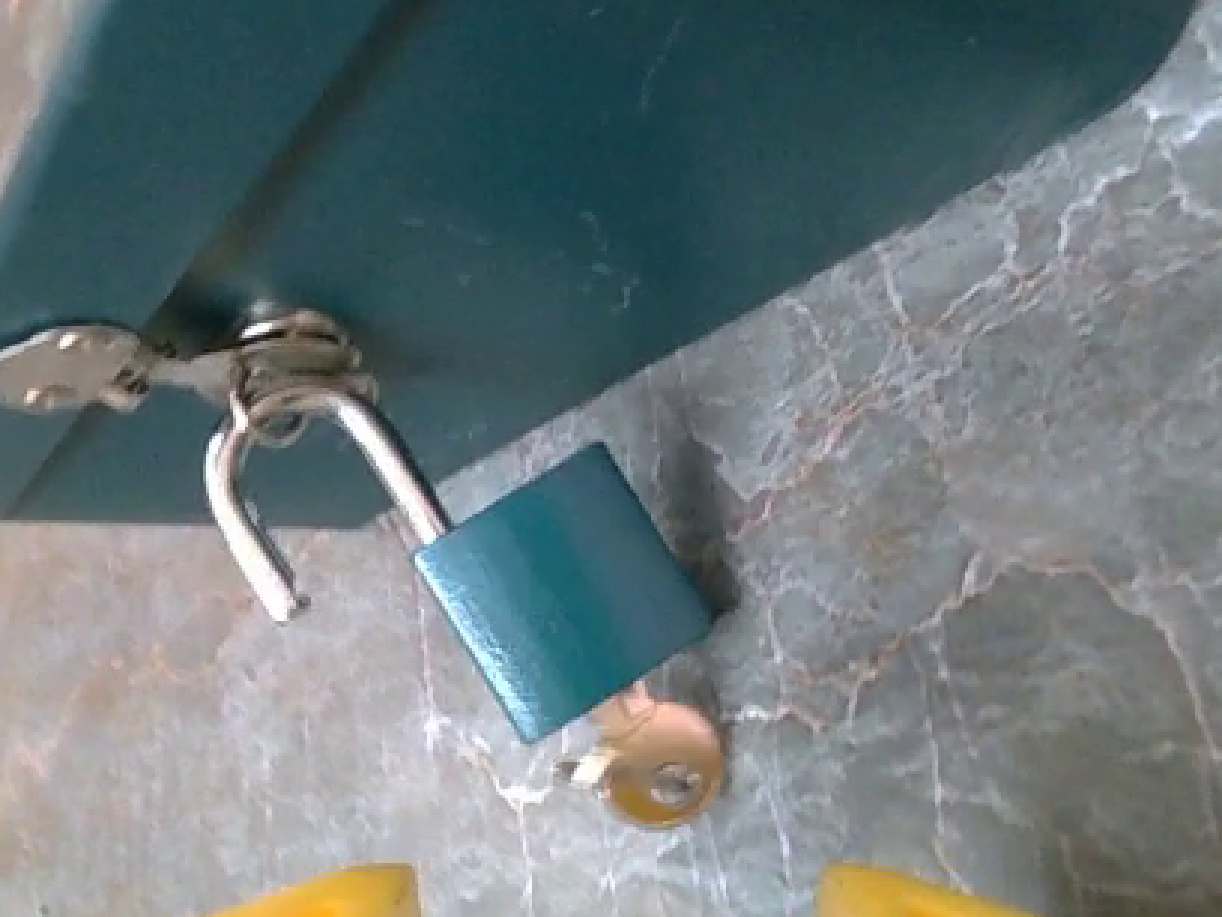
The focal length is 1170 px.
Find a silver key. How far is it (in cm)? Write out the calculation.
Location: (655, 760)
Edges: (612, 812), (691, 707)
Size in the image = √((691 − 612)² + (812 − 707)²) = 131 px
True size ≈ 1.5 cm
Distance from the camera = focal length × true size ÷ size in the image = 1170 × 1.5 ÷ 131 = 13.4 cm
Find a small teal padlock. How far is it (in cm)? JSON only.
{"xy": [560, 586], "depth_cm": 11.9}
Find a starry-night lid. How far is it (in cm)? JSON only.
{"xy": [634, 43], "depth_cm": 8.0}
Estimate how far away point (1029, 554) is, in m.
0.100
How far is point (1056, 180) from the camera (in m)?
0.099
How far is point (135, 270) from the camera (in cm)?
9.7
